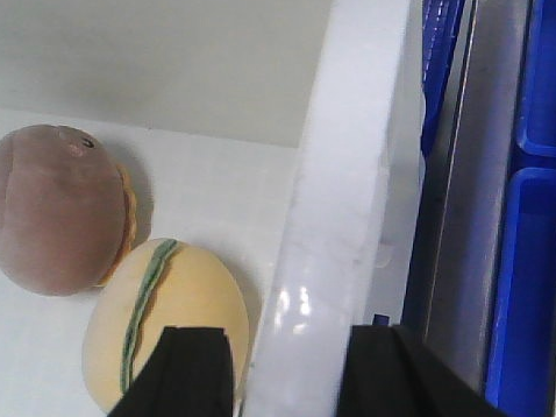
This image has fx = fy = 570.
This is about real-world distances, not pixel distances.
Distance, pixel (487, 301) to pixel (193, 223)? Reply in plain English. Answer: They're about 7.1 in apart.
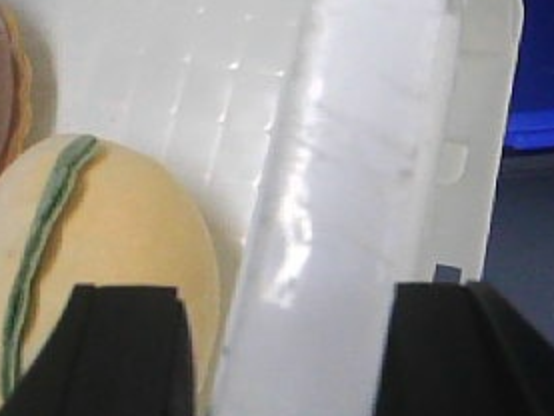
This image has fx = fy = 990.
Distance, pixel (247, 357) to pixel (467, 401)? Reply in plain English. Answer: They're about 0.9 in apart.
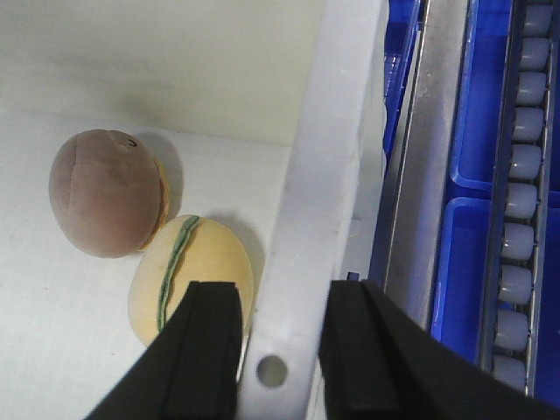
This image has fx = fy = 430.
Distance, pixel (129, 38) to pixel (108, 232)? Reply in plain English. Answer: They're about 5.0 in apart.
